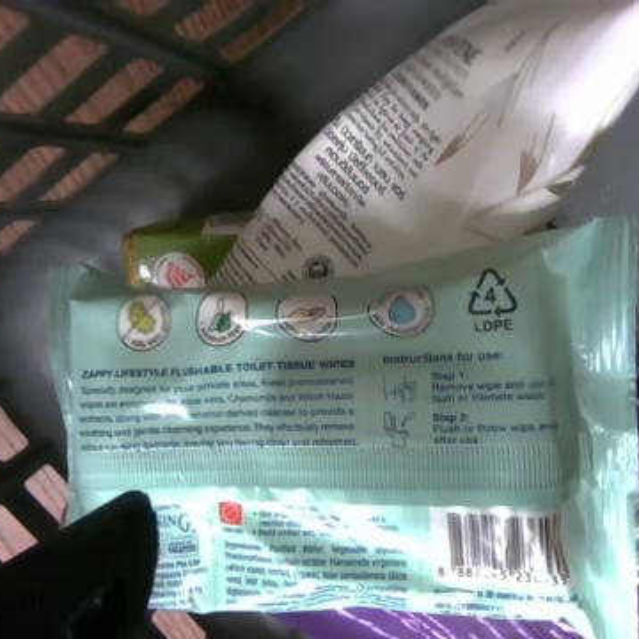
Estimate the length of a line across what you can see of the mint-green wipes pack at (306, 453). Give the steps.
True size ≈ 11.6 cm
Endpoints: (71, 473), (636, 427)
Size in the image = sqrt((636 - 71)^2 + (473 - 427)^2) = 567 px
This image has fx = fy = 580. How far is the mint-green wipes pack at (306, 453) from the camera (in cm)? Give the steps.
Distance from the camera = focal length * true size / size in the image = 580 * 11.6 / 567 = 11.9 cm
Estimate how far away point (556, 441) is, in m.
0.107
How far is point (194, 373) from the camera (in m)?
0.119
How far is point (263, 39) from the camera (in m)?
0.165
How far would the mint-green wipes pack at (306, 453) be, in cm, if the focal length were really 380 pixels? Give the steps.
Distance from the camera = focal length * true size / size in the image = 380 * 11.6 / 567 = 7.8 cm
